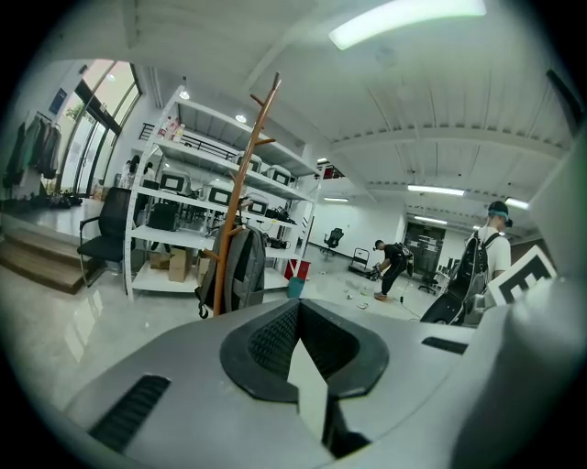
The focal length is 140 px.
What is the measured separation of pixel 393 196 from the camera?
164.25 inches

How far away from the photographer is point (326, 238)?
5694 millimetres

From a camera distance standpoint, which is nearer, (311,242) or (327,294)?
(327,294)

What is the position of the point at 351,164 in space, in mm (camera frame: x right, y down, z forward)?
(1405, -1726, 3144)

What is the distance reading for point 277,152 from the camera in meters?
1.546

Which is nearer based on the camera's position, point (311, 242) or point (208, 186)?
point (208, 186)

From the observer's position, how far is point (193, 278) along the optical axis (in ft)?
4.078

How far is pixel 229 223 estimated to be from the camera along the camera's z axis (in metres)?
0.488

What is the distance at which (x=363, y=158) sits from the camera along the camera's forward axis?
9.017ft

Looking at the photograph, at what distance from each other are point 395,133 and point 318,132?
137.7 cm

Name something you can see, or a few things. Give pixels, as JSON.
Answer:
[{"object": "standing person", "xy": [490, 246]}]

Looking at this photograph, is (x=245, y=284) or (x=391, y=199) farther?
(x=391, y=199)

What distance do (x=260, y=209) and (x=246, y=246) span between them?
117.8 cm

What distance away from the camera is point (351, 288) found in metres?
2.761

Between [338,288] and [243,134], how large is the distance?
293.1 cm

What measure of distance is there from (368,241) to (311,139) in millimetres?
3974

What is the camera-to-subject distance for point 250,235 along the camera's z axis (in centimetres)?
49.4

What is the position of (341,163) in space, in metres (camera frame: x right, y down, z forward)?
(1.052, -1.600, 2.911)
